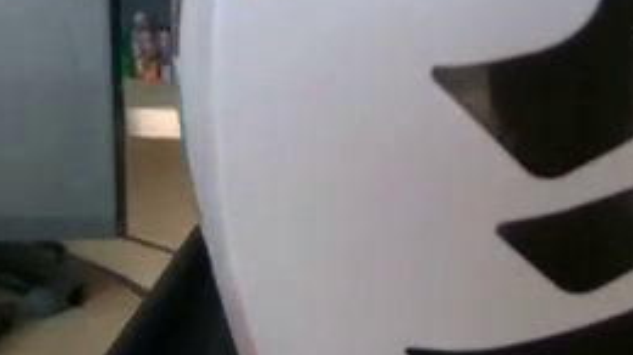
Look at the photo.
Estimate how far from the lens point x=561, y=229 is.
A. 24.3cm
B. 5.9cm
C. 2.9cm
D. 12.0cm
B.
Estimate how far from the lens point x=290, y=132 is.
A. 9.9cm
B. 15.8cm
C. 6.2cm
C.
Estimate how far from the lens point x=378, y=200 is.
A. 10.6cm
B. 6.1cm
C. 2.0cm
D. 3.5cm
B.
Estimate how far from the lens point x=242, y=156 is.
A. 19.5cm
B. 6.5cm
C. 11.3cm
B.
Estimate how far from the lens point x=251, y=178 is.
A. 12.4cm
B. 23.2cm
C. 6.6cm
C.
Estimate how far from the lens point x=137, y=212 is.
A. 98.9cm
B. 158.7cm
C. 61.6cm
C.
